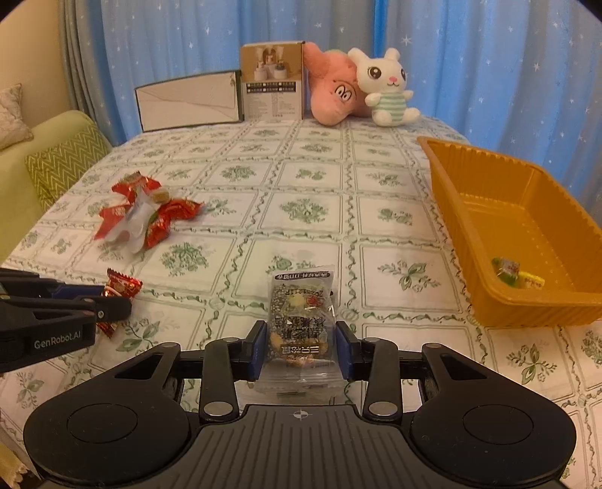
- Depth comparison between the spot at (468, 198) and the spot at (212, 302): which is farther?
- The spot at (468, 198)
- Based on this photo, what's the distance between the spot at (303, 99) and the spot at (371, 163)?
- 282 millimeters
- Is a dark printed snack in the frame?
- Yes
